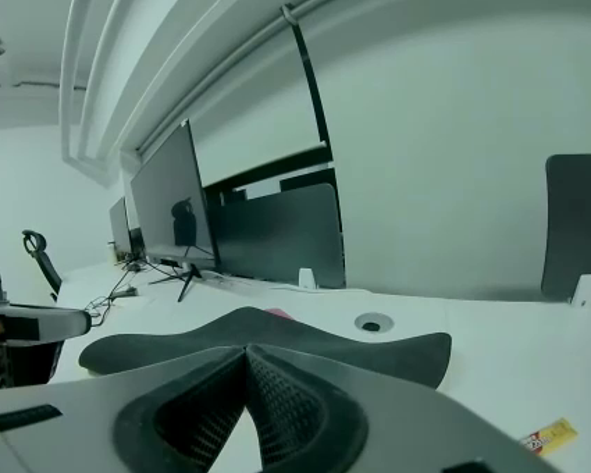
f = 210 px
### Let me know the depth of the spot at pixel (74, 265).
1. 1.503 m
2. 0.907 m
1

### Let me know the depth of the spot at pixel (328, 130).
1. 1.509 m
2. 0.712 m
2

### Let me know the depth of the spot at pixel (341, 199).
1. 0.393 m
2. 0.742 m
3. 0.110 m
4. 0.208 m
2

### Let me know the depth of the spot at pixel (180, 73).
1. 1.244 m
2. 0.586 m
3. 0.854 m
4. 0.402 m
3

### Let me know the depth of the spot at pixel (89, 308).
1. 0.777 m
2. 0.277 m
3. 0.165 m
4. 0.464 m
4

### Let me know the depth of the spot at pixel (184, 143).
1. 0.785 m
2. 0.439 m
2

